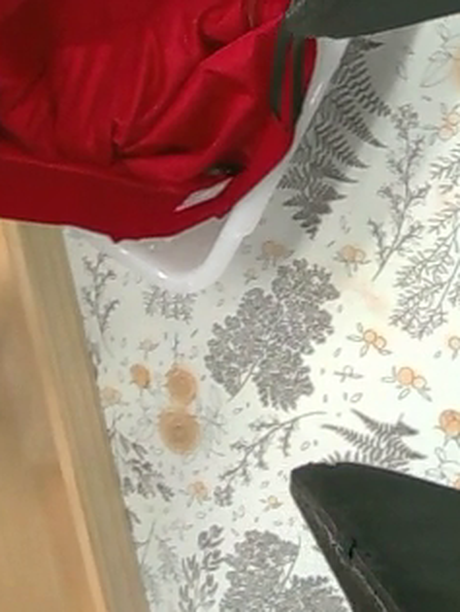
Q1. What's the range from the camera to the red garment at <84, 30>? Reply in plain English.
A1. 45.2 cm, roughly.

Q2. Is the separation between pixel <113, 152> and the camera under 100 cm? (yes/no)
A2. Yes

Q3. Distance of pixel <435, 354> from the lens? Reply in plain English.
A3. I'd estimate 52.8 cm.

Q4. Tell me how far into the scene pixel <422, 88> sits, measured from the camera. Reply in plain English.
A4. 48.4 cm, roughly.

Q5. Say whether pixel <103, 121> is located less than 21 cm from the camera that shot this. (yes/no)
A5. No

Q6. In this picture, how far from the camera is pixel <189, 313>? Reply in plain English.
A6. 60.5 cm from the camera.

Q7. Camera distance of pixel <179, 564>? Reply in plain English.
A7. Estimated at 67.5 cm.

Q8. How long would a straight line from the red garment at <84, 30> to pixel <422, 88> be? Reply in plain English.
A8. The distance is about 21.7 cm.

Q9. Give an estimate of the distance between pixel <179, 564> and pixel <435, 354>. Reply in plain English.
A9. 30.2 cm

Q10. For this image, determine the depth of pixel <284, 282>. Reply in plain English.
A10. About 56.3 cm.

